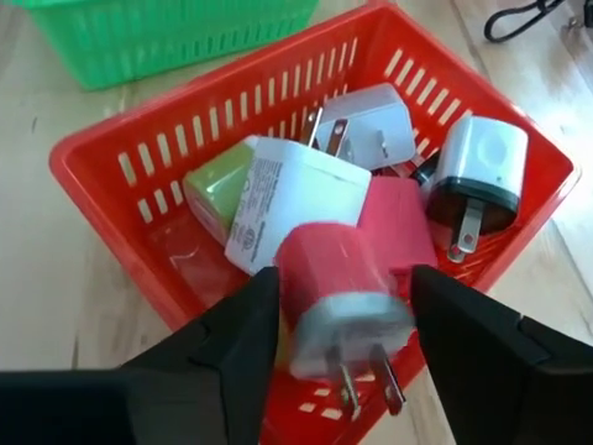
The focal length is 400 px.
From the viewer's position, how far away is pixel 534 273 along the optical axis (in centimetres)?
20.0

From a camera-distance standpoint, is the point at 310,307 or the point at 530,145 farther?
the point at 530,145

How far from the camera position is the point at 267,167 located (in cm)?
13.6

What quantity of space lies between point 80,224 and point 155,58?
0.278 feet

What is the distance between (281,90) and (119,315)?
4.26 inches

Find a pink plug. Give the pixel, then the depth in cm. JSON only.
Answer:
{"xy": [337, 291], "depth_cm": 9.6}

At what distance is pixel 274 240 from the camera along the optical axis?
0.131 metres

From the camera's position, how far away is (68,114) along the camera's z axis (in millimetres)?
189

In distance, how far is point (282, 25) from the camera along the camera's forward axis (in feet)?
0.716

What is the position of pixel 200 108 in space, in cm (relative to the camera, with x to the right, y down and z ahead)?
(-3.4, -4.1, 14.6)

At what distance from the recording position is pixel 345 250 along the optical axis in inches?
4.08

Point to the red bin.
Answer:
(121, 161)

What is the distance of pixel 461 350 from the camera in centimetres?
7.6

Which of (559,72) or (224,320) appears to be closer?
(224,320)

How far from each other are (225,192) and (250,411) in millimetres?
91

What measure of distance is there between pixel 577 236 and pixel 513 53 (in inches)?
5.50

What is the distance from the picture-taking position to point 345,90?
20.0 cm

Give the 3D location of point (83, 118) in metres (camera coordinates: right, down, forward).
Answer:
(-0.098, -0.048, 0.190)
